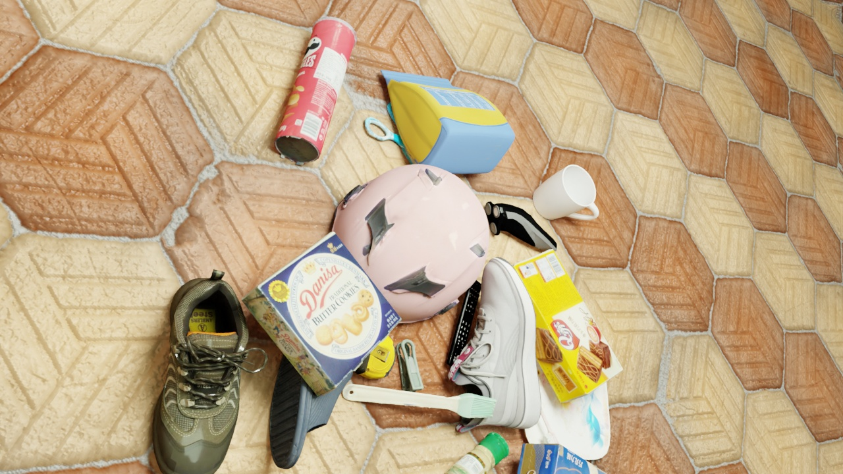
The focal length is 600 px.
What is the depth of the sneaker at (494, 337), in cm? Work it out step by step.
Edge pixels: (492, 258), (503, 426)
Physical span across the line of sight: about 24.9 cm
Span in the image = sqrt((503 - 492)^2 + (426 - 258)^2) = 168 px
Depth = focal length * physical span / span in the image = 600 * 24.9 / 168 = 88.9 cm
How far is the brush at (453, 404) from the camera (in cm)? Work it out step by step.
Edge pixels: (342, 394), (494, 408)
Physical span across the line of sight: about 21.1 cm
Span in the image = sqrt((494 - 342)^2 + (408 - 394)^2) = 153 px
Depth = focal length * physical span / span in the image = 600 * 21.1 / 153 = 82.7 cm
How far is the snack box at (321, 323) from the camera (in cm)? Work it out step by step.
Edge pixels: (285, 265), (361, 364)
Physical span across the line of sight: about 14.8 cm
Span in the image = sqrt((361 - 285)^2 + (364 - 265)^2) = 125 px
Depth = focal length * physical span / span in the image = 600 * 14.8 / 125 = 71.0 cm
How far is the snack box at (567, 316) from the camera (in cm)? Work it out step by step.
Edge pixels: (520, 262), (593, 390)
Physical span across the line of sight: about 24.2 cm
Span in the image = sqrt((593 - 520)^2 + (390 - 262)^2) = 147 px
Depth = focal length * physical span / span in the image = 600 * 24.2 / 147 = 98.8 cm
